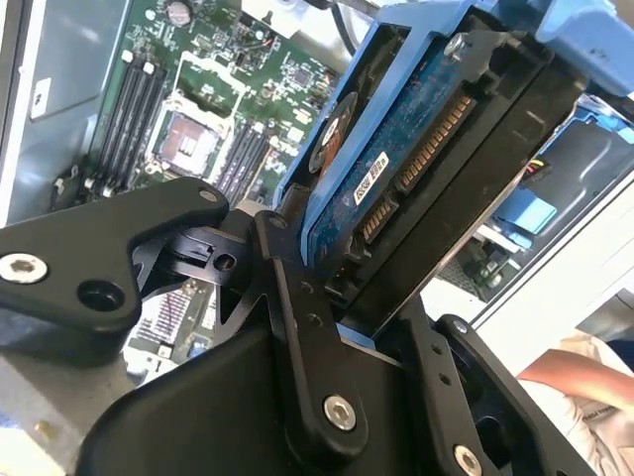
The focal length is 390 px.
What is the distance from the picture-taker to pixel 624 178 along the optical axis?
0.289 metres

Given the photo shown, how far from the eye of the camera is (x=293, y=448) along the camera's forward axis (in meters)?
0.063

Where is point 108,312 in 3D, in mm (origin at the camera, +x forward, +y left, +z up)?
(64, 34, -13)

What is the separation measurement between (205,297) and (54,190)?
196 millimetres

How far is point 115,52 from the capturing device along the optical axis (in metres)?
0.377

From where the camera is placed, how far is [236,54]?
379 millimetres

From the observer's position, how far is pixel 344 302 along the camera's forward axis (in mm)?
110

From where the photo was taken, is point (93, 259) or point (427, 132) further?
point (427, 132)

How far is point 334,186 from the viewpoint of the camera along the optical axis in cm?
12.4

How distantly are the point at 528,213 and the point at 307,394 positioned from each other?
1.003 feet

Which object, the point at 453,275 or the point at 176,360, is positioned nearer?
the point at 453,275

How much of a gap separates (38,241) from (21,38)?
0.821 feet

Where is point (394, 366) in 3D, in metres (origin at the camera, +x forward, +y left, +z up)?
(0.097, -0.020, -0.032)

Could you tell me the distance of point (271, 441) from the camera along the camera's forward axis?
0.208ft

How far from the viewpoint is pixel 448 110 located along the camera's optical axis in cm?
8.9

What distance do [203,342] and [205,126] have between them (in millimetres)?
230

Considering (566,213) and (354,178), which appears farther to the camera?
(566,213)
